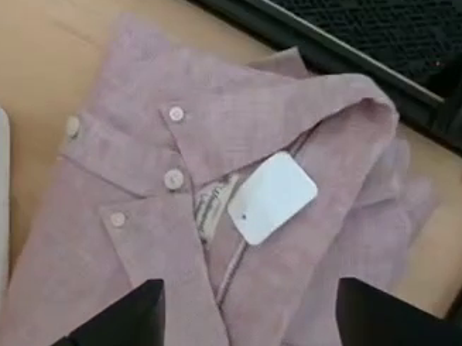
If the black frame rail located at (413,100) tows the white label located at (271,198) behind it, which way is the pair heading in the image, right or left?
right
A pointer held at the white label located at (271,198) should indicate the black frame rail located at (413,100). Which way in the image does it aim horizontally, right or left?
right
